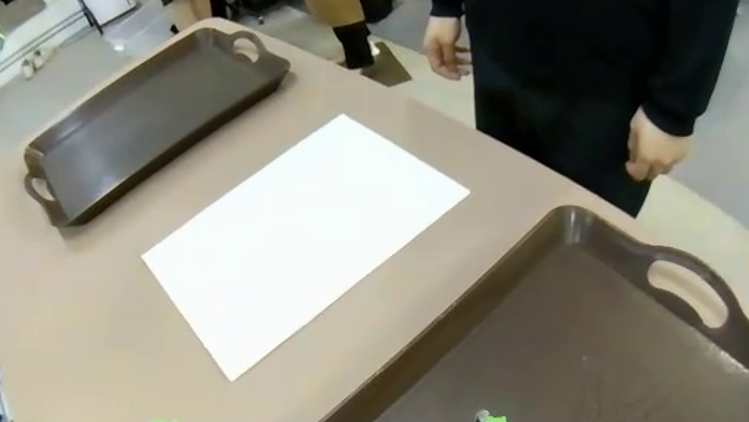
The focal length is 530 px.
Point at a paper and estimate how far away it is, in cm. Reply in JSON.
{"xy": [278, 250], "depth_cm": 53.5}
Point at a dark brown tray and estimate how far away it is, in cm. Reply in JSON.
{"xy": [636, 405], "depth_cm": 34.7}
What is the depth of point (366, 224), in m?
0.528
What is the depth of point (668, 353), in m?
0.362
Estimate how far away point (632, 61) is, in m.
0.552
